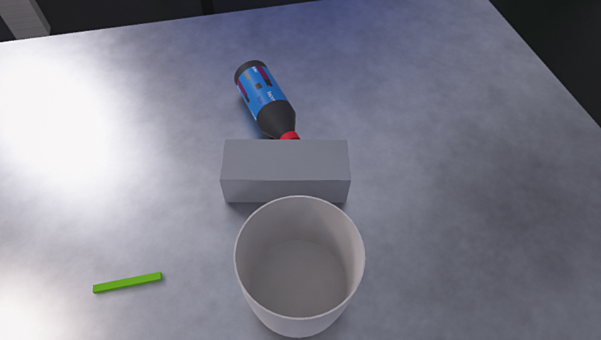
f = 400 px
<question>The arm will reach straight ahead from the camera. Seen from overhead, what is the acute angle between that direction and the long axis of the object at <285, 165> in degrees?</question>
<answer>88 deg</answer>
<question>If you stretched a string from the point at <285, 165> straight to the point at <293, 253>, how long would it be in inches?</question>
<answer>4.6 inches</answer>
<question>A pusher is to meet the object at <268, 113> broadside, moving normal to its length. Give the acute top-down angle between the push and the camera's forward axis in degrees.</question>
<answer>64 deg</answer>
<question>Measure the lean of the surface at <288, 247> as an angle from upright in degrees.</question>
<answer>90 deg</answer>
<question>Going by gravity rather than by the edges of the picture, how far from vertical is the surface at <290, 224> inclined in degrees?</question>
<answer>4 deg</answer>
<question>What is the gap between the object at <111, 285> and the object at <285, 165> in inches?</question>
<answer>5.0 inches</answer>
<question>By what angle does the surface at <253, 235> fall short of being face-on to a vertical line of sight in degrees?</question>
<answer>87 deg</answer>
